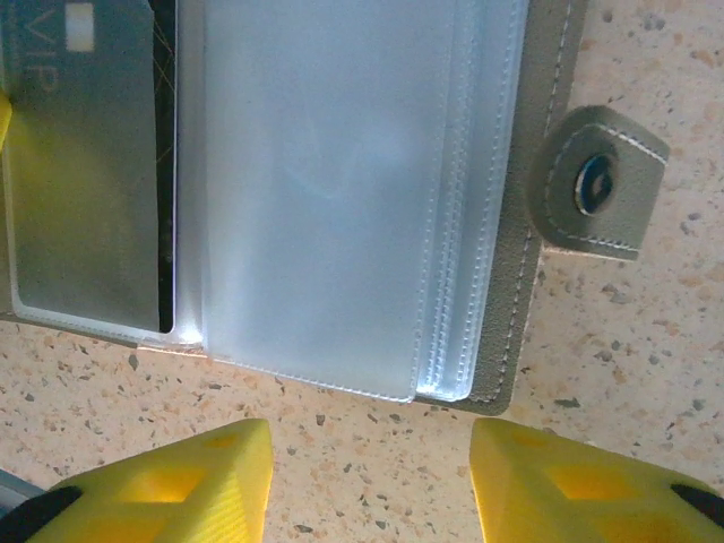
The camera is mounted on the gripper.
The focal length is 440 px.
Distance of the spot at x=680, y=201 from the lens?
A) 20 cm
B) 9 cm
B

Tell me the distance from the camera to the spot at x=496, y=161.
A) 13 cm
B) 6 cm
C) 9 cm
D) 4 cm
C

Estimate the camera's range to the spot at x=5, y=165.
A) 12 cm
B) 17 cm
A

